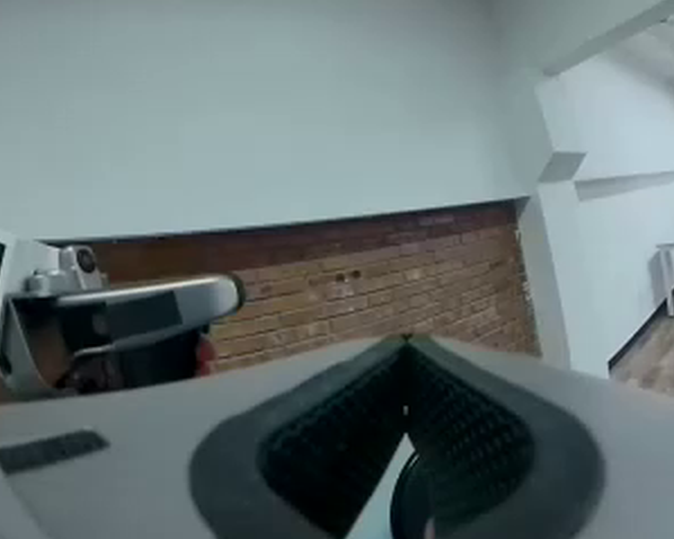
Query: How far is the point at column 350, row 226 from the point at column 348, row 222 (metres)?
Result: 0.02
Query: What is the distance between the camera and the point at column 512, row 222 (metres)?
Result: 1.81
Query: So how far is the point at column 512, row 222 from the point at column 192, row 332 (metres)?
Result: 1.96
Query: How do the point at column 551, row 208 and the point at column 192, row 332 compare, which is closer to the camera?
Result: point at column 192, row 332
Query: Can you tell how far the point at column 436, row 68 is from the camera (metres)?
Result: 1.46
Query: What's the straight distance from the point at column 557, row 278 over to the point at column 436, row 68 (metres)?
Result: 1.34
